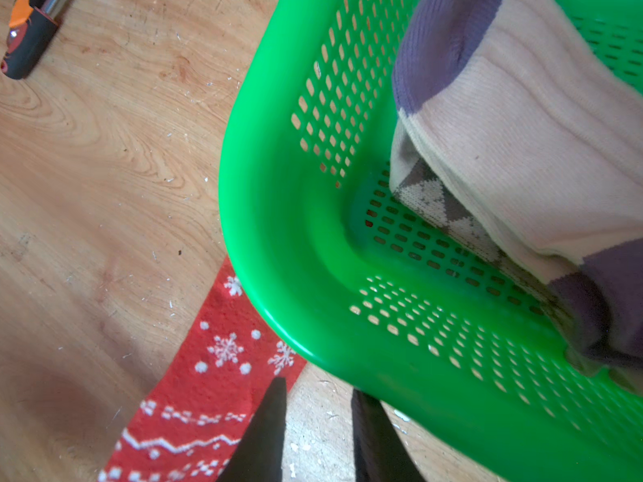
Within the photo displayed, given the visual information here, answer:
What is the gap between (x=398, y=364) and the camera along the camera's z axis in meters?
0.081

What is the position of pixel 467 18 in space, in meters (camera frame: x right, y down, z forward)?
(0.068, -0.098, 0.127)

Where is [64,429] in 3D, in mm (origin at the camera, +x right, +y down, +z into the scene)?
(-205, 140, 218)

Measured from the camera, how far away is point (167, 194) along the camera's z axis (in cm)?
22.1

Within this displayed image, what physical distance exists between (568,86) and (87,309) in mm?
351

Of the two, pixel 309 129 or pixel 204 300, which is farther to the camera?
pixel 204 300

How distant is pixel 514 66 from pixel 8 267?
40.9 cm

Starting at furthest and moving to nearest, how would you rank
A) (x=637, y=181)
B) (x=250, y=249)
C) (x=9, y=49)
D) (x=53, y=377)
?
(x=9, y=49)
(x=53, y=377)
(x=637, y=181)
(x=250, y=249)

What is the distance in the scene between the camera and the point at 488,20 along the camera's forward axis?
0.429 ft

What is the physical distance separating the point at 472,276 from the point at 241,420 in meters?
0.173

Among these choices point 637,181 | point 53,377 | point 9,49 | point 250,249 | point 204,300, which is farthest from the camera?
point 9,49

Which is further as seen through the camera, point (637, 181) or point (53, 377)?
point (53, 377)

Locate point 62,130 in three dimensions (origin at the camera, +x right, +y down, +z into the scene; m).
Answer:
(-0.244, -0.097, 0.253)

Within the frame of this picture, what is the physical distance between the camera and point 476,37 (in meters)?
0.130

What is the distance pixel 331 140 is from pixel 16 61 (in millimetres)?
346

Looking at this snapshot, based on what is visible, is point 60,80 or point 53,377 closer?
point 53,377

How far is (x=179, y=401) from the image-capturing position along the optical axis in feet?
0.653

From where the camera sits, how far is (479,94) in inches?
5.09

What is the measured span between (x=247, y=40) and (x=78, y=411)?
1.014 feet

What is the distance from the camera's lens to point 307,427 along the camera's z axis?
18.0 centimetres

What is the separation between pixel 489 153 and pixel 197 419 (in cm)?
23.8

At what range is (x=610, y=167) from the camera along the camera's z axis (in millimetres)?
124

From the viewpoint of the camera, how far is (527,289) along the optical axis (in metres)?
0.140
